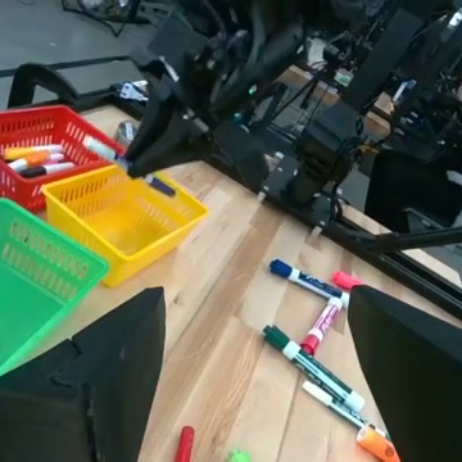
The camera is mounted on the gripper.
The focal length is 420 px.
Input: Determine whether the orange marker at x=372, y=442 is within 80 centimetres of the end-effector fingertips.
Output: yes
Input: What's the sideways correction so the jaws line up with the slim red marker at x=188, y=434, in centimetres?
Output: left 3.7 centimetres
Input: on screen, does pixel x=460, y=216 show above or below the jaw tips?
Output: above
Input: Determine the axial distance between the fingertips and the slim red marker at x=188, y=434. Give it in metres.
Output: approx. 0.145 metres
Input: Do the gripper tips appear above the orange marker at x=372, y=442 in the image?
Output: yes
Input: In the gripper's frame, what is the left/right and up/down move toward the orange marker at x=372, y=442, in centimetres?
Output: right 12.8 centimetres / down 25.6 centimetres
